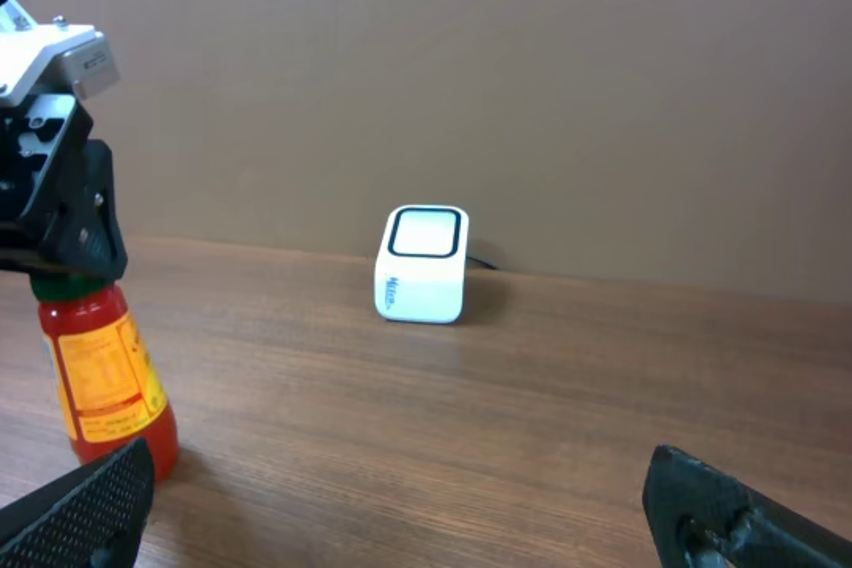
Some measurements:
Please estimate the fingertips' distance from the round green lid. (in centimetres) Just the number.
25.9

